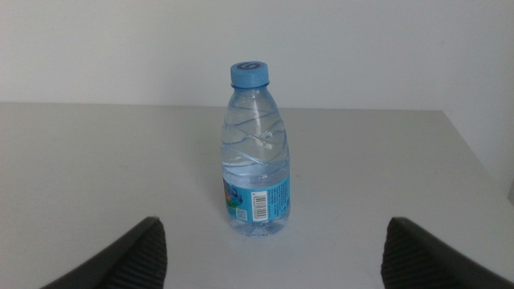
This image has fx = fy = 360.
Moving straight along its axis, the tool tip reaches the level of the bottle after 19.6 cm.
The TCP must translate sideways to align with the bottle, by 0.7 cm to the left.
